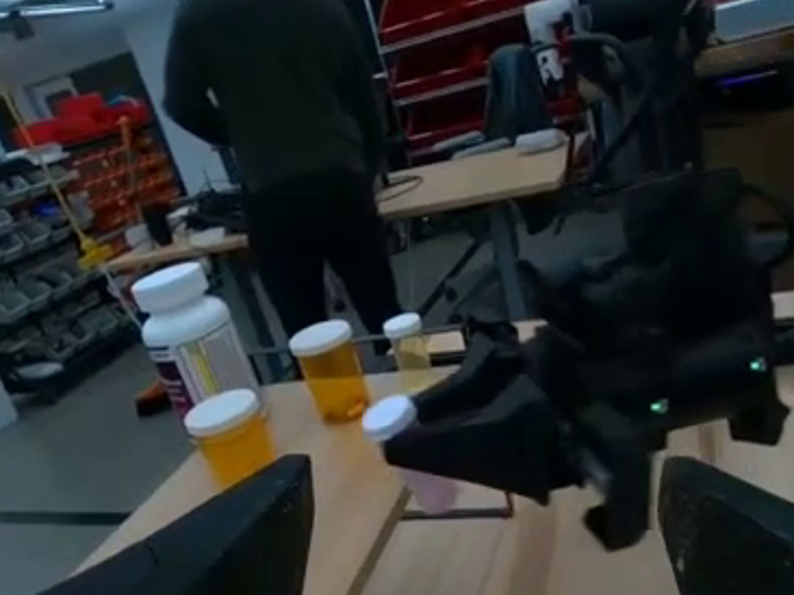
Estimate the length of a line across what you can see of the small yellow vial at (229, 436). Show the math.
Physical size ≈ 4.3 cm
Edges: (199, 452), (263, 420)
Apparent size = √((263 - 199)² + (452 - 420)²) = 72 px
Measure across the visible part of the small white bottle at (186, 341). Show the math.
Physical size ≈ 6.0 cm
Edges: (152, 355), (230, 324)
Apparent size = √((230 - 152)² + (355 - 324)²) = 84 px
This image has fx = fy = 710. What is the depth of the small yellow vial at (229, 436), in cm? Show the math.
Depth = focal length × physical size / apparent size = 710 × 4.3 / 72 = 42.4 cm
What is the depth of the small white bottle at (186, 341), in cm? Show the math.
Depth = focal length × physical size / apparent size = 710 × 6.0 / 84 = 50.7 cm
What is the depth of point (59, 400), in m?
3.891
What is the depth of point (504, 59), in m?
3.060
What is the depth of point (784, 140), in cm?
233.8
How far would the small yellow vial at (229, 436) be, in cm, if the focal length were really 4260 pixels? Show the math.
Depth = focal length × physical size / apparent size = 4260 × 4.3 / 72 = 254.4 cm
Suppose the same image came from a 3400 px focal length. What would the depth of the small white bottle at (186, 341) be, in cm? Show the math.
Depth = focal length × physical size / apparent size = 3400 × 6.0 / 84 = 242.9 cm
